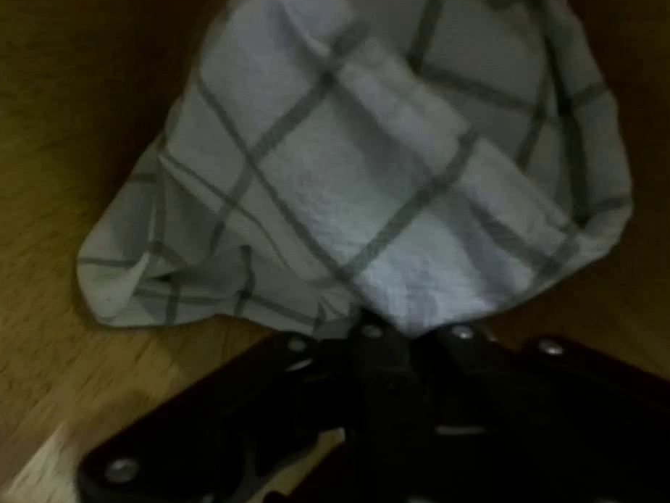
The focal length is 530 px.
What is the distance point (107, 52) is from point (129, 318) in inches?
4.09

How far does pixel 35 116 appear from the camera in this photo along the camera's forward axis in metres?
0.174

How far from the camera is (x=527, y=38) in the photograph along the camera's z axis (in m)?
0.142

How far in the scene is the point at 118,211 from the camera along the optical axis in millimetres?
201

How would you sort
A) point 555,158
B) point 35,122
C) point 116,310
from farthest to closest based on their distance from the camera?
point 116,310, point 35,122, point 555,158

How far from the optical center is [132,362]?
0.725 feet

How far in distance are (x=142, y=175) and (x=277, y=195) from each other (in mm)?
98

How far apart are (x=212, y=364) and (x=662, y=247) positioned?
18.1 centimetres

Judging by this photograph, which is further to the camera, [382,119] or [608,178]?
[608,178]

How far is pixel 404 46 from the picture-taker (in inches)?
5.20

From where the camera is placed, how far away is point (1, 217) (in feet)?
0.573

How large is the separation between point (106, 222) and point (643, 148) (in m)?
0.193

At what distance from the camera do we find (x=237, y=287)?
0.770 ft

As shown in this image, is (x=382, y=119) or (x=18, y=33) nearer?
(x=382, y=119)

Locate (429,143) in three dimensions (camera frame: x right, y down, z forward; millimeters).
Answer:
(21, -25, 124)

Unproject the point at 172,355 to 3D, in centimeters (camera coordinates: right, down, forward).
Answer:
(-7.3, 4.7, 23.2)

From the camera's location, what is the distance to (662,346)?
0.189 meters

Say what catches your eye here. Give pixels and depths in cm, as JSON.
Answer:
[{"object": "towel", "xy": [350, 184], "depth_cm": 12.8}]
